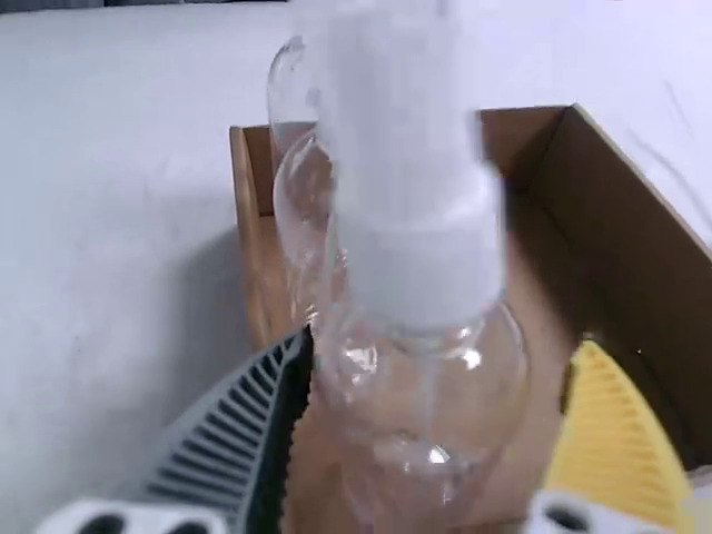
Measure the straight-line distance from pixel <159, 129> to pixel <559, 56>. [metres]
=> The vector from pixel <159, 129> to pixel <559, 56> has a length of 0.30 m.
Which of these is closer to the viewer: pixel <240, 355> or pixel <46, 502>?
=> Between pixel <240, 355> and pixel <46, 502>, the one that comes first in depth is pixel <46, 502>.
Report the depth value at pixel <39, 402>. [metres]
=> The distance from the camera to pixel <39, 402> is 0.19 m.
